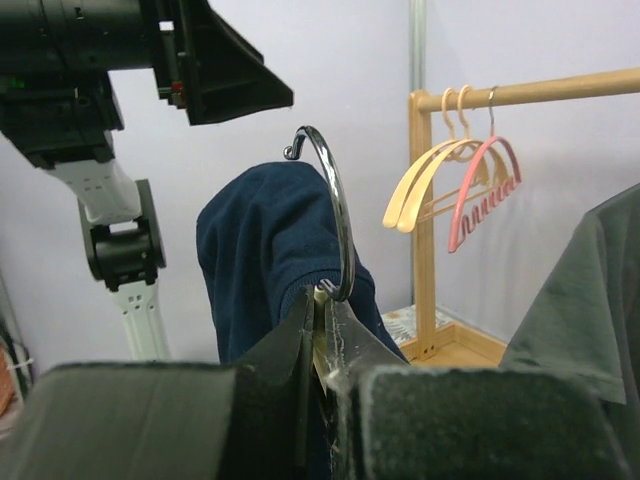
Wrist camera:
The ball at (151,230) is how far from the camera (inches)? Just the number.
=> not in the image
